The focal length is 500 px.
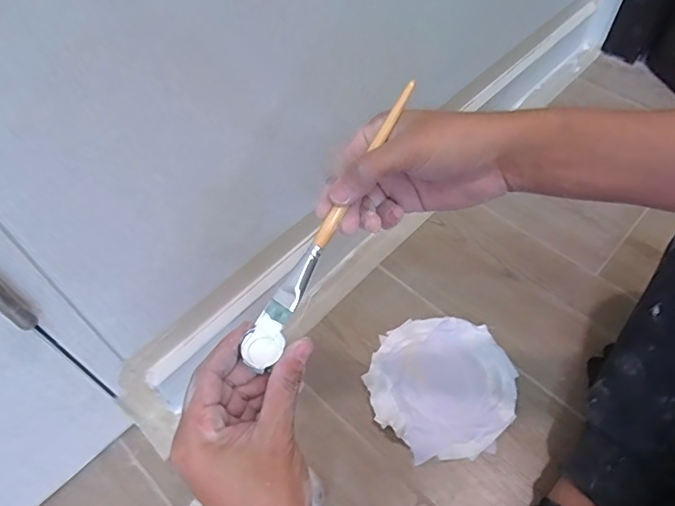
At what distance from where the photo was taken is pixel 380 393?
0.61 meters

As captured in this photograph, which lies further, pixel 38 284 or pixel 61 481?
pixel 61 481

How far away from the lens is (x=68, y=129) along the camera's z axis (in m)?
0.33

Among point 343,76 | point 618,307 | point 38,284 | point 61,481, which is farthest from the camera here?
point 343,76

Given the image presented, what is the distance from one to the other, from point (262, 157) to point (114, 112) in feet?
0.56

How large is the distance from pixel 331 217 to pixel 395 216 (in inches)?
1.96

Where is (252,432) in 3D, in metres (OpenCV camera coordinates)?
(-0.051, 0.108, 0.300)

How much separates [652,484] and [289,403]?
1.204 feet

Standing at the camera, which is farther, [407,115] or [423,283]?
[423,283]

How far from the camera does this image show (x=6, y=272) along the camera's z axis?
0.36m

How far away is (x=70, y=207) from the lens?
1.215ft

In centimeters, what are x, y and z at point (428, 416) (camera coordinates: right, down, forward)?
(10.8, 19.5, 59.8)

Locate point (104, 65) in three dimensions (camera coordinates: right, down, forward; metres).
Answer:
(-0.153, -0.124, 0.329)

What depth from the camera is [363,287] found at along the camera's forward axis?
0.71m

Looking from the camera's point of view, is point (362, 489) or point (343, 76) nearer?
point (362, 489)

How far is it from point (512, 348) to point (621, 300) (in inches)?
6.66

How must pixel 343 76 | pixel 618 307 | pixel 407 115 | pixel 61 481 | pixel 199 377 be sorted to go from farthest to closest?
pixel 343 76 → pixel 618 307 → pixel 61 481 → pixel 407 115 → pixel 199 377

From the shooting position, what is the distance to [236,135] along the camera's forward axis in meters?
0.45

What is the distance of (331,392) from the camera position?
0.62m

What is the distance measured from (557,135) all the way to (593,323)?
1.412 feet

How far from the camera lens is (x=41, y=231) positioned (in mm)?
364

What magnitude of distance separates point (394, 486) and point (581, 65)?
0.84 m

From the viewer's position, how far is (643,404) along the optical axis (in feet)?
1.57
